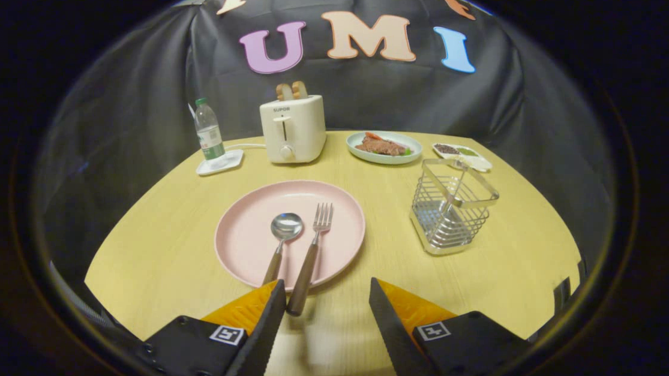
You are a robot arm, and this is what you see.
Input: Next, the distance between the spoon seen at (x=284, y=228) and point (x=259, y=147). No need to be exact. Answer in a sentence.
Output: Point (x=259, y=147) lies at a distance from the spoon seen at (x=284, y=228) of about 44 centimetres.
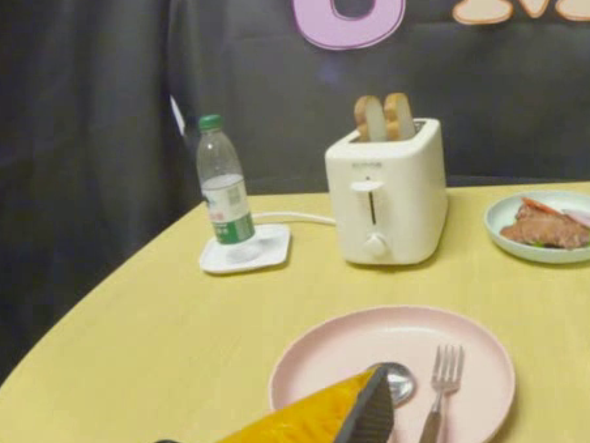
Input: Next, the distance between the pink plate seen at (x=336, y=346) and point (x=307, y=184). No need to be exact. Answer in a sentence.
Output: Point (x=307, y=184) lies at a distance from the pink plate seen at (x=336, y=346) of about 64 centimetres.
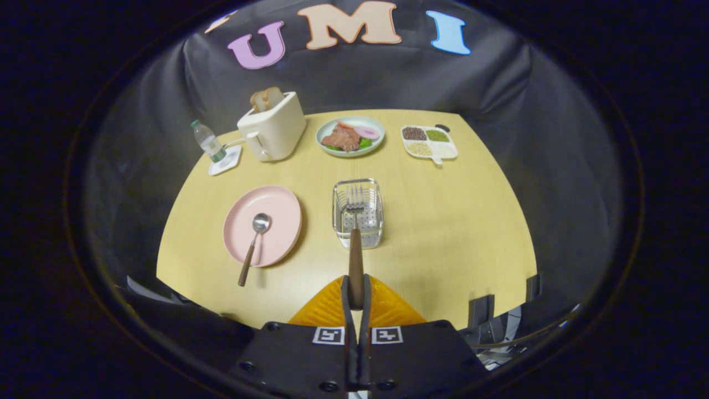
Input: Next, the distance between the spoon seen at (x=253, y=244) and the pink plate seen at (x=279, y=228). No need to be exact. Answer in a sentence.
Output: The pink plate seen at (x=279, y=228) lies at a distance from the spoon seen at (x=253, y=244) of about 7 centimetres.
